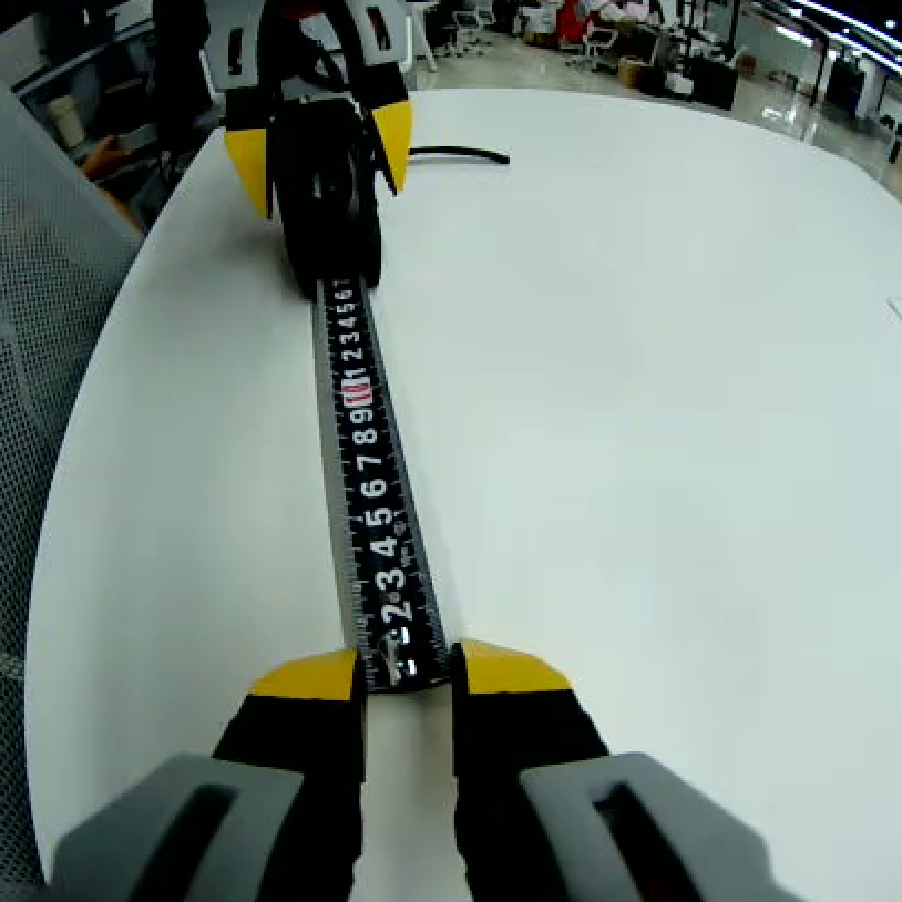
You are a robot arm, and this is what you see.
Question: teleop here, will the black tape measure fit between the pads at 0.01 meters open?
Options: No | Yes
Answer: No

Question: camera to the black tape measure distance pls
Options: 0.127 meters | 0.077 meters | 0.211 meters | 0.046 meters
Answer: 0.127 meters

